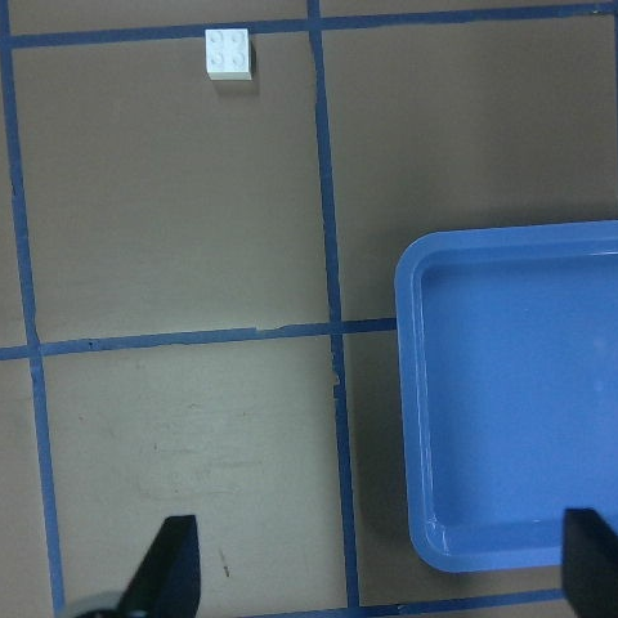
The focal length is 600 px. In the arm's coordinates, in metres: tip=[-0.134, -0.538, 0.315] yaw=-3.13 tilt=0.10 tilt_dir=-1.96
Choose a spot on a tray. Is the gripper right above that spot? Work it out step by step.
Tray: pixel (571, 350)
Going straight down, the gripper lands at: (333, 373)
Gap right in the picture ≈ 0.194 m
Gap up in the picture ≈ 0.015 m
Picture right, in the arm's axes = (cos(yaw), sin(yaw)) = (cos(-3.13), sin(-3.13)) = (-1.000, -0.012)
Picture up, in the arm's axes = (-sin(yaw), cos(yaw)) = (0.012, -1.000)
Move = gap right × picture right + gap up × picture up = 0.194 × (-1.000, -0.012) + 0.015 × (0.012, -1.000) = (-0.194, -0.017) m
Target = tip + move = (-0.134, -0.538) + (-0.194, -0.017) = (-0.328, -0.555) m
Length of the move = √((-0.194)² + (-0.017)²) = 0.195 m
Lined up (within 0.02 m)? 0.195 ≥ 0.02, so no
